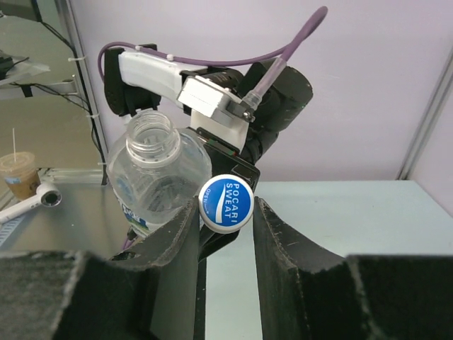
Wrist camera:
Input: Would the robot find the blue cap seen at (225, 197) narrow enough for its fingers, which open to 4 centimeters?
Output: Yes.
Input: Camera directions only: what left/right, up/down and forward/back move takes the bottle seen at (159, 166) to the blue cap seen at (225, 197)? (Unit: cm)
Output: 4.0 centimeters right, 1.6 centimeters down, 2.8 centimeters back.
